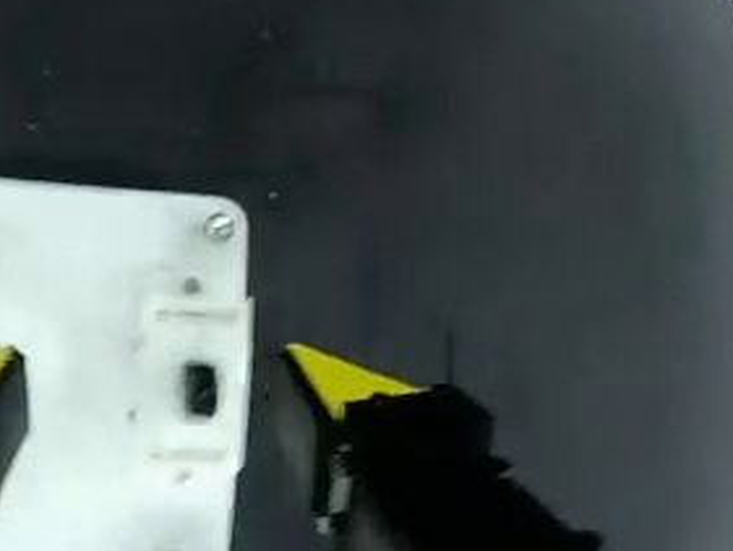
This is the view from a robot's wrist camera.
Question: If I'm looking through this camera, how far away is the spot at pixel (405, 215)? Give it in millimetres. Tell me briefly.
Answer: The spot at pixel (405, 215) lies at roughly 205 mm from the camera.

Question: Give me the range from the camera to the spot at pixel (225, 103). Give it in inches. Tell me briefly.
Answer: In this image, the depth of the spot at pixel (225, 103) is roughly 7.1 in.

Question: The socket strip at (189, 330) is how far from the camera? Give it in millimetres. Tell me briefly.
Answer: The distance between the lens and the socket strip at (189, 330) is 144 mm.

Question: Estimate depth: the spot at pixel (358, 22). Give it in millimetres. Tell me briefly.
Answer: In this image, the depth of the spot at pixel (358, 22) is roughly 207 mm.

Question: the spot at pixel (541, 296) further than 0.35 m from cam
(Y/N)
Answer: N

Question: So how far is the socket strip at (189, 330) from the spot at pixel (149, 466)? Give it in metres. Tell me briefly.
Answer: Between the socket strip at (189, 330) and the spot at pixel (149, 466), the distance is 0.041 m.

